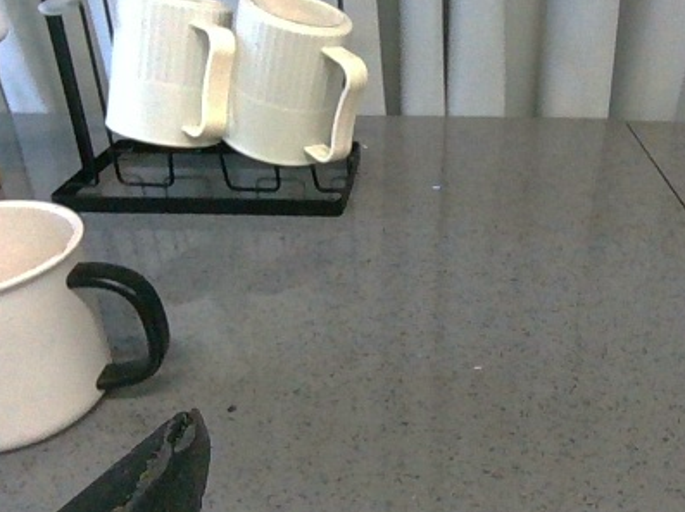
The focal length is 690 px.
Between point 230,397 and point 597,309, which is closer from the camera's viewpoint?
point 230,397

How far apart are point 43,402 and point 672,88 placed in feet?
2.23

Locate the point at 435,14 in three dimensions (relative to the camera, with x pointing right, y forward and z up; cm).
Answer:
(9.6, 70.1, 24.7)

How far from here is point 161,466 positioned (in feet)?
0.29

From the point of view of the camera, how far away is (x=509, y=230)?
500 millimetres

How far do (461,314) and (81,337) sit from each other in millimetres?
204

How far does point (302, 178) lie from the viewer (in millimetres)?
589

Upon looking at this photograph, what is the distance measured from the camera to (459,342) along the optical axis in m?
0.38

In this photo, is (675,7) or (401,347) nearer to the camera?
(401,347)

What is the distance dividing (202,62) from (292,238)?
0.13 meters

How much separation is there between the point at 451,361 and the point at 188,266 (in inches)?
7.85

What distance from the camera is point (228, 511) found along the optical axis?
285 mm

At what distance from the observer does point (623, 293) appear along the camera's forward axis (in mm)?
414

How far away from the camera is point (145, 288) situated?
31.6 centimetres

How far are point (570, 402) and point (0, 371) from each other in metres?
0.26

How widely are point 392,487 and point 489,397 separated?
0.07m

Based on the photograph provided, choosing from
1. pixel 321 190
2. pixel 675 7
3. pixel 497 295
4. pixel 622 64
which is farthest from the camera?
pixel 622 64

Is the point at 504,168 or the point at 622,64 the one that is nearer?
the point at 504,168

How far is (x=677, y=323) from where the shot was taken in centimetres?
38.3

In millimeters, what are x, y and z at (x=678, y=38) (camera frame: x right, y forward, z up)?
(350, 685, 227)

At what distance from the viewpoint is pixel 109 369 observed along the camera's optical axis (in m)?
0.34

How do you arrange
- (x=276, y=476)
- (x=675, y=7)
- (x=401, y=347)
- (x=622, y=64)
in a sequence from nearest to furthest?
(x=276, y=476) < (x=401, y=347) < (x=675, y=7) < (x=622, y=64)

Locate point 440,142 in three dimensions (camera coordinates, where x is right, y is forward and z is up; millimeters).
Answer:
(98, 676, 112)
